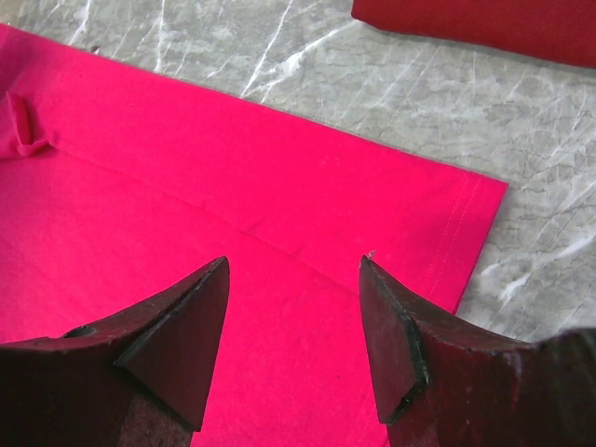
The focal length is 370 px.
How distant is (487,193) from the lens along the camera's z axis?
212 mm

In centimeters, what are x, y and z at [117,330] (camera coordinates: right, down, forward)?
(-3.9, 2.3, 7.5)

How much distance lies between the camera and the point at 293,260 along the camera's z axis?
265 mm

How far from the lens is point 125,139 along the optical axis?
343 millimetres

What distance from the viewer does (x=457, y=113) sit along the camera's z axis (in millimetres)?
228

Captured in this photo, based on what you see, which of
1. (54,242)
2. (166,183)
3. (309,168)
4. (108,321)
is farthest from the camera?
(54,242)

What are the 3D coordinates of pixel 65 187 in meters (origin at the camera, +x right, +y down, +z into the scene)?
(-0.248, -0.035, 0.376)

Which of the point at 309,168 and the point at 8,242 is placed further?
the point at 8,242

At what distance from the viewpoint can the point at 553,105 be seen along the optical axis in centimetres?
20.7

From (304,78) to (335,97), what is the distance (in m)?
0.031

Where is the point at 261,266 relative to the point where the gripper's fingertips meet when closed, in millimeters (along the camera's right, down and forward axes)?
(-28, 16, 127)

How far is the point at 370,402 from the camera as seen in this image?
0.237 m

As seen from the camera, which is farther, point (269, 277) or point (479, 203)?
point (269, 277)

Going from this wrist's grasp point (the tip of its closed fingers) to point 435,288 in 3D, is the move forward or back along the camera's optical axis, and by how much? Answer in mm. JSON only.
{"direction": "forward", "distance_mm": 74}

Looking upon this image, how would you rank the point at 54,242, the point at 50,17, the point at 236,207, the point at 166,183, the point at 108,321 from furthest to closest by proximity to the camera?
the point at 50,17 > the point at 54,242 > the point at 166,183 > the point at 236,207 > the point at 108,321

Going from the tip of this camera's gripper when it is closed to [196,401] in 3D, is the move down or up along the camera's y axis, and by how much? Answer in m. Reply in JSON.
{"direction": "down", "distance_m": 0.034}

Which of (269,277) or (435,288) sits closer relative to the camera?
(435,288)

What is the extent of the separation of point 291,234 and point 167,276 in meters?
0.123

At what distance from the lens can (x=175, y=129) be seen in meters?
0.318

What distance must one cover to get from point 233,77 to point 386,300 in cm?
25.8

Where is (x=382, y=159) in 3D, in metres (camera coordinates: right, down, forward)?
(0.051, -0.041, 0.242)

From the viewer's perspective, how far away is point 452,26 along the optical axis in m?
0.215

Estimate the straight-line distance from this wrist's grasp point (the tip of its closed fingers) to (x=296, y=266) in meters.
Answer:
0.116

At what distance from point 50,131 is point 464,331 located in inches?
17.89

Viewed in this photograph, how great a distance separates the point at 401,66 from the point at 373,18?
36 mm

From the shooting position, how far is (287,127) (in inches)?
10.76

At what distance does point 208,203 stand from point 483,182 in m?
0.203
